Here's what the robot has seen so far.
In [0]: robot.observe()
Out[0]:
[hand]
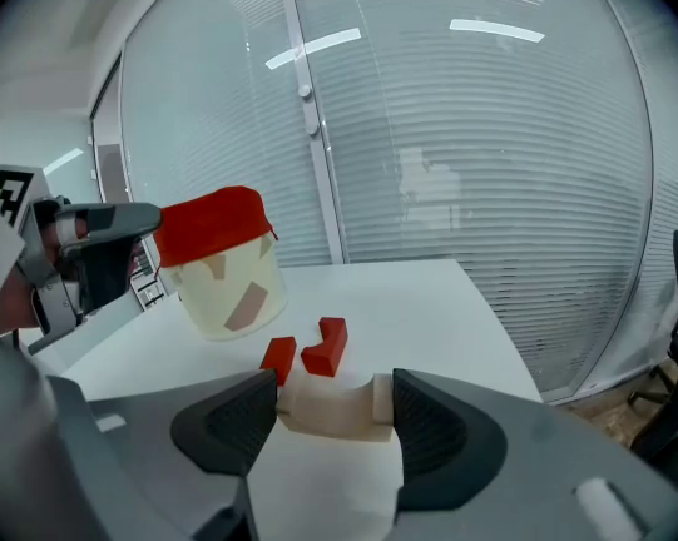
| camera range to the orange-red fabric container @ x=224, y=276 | 0.218 m |
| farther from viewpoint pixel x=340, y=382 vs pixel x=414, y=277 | pixel x=414, y=277 |
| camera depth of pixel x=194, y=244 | 0.192 m |
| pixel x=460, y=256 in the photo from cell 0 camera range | 0.427 m |
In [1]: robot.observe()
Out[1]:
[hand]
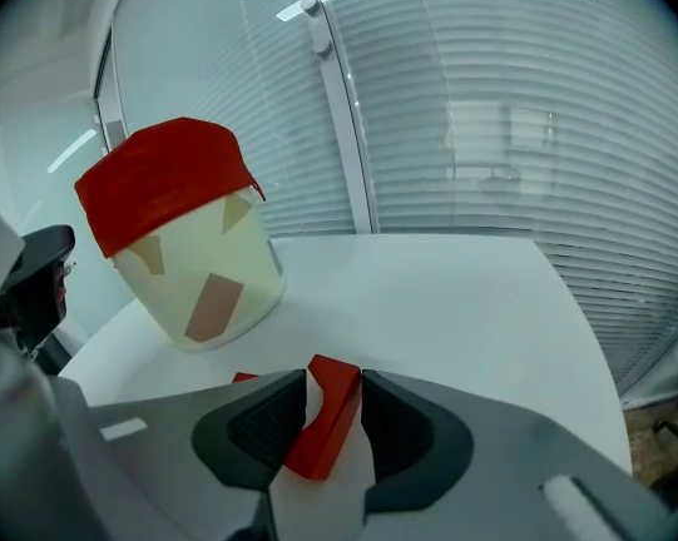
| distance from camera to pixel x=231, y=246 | 0.152 m |
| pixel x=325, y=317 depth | 0.175 m |
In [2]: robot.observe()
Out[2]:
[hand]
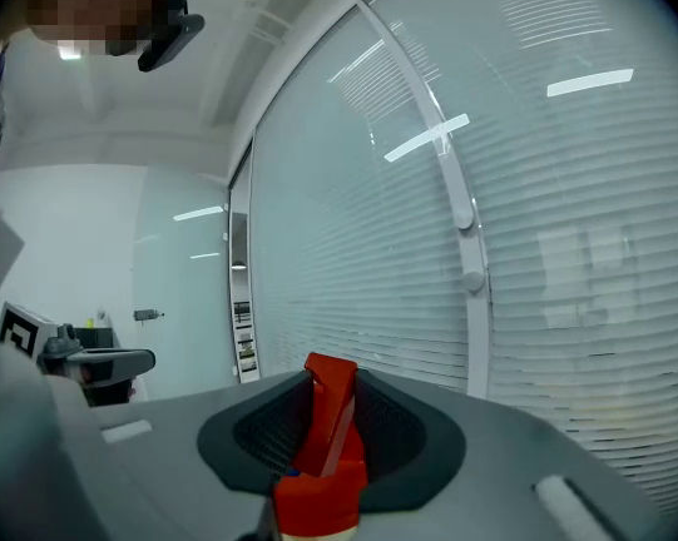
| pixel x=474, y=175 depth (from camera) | 0.266 m |
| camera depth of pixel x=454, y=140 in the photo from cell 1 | 0.234 m |
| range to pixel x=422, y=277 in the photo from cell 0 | 0.328 m |
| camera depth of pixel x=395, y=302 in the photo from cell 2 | 0.391 m |
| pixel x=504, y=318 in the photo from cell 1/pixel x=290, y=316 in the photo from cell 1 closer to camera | pixel x=504, y=318 in the photo from cell 1 |
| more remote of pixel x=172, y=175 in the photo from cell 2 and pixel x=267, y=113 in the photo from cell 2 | pixel x=172, y=175 in the photo from cell 2 |
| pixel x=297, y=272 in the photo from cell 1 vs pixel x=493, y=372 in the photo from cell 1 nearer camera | pixel x=493, y=372 in the photo from cell 1 |
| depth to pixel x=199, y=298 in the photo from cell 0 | 0.215 m |
